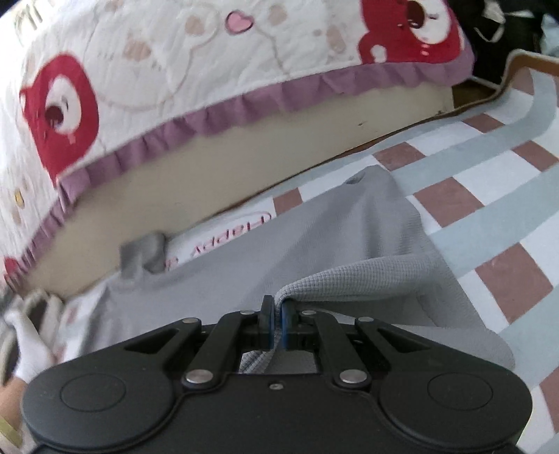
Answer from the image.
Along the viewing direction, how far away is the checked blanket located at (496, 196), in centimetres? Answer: 22.6 cm.
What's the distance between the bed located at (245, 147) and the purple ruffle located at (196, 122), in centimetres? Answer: ~8.9 cm
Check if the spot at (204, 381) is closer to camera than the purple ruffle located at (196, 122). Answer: Yes
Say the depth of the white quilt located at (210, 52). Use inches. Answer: The camera is 11.1 in from the white quilt located at (210, 52).
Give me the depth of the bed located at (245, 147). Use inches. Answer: About 15.6 in.
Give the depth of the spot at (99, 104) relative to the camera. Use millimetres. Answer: It's 302 mm away.
